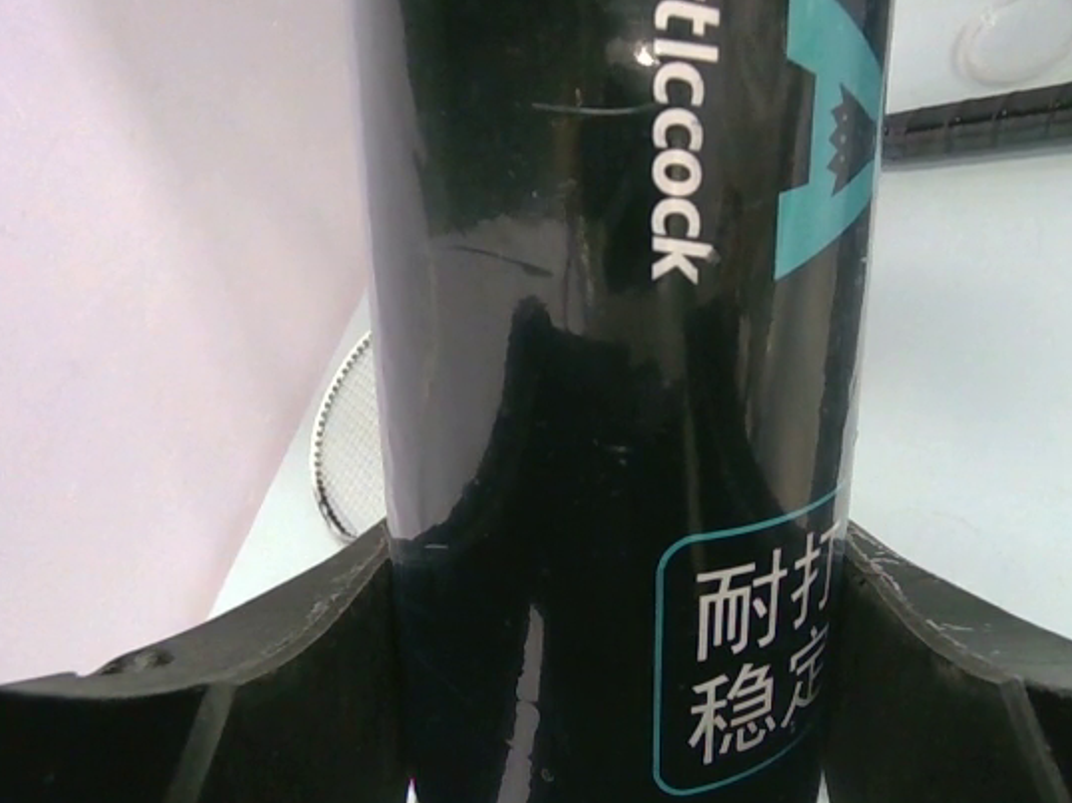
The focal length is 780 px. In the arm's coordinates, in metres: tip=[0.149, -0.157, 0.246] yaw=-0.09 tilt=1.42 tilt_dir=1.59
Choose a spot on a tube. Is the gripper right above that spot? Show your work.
Tube: at (620, 134)
Going straight down, the gripper lands at: (965, 688)
Offset right in the picture ≈ 0.052 m, after correcting for the viewing angle (in raw pixels, the point is left of the landing spot)
Offset up in the picture ≈ 0.001 m
Picture right, in the arm's axes = (cos(yaw), sin(yaw)) = (cos(-0.09), sin(-0.09)) = (0.996, -0.090)
Picture up, in the arm's axes = (-sin(yaw), cos(yaw)) = (0.090, 0.996)
Move = offset right × picture right + offset up × picture up = 0.052 × (0.996, -0.090) + 0.001 × (0.090, 0.996) = (0.052, -0.004) m
New position = tip + move = (0.149, -0.157) + (0.052, -0.004) = (0.201, -0.161) m
Distance to move = √(0.052² + (-0.004)²) = 0.052 m
Lined up (within 0.02 m)? 0.052 ≥ 0.02, so no
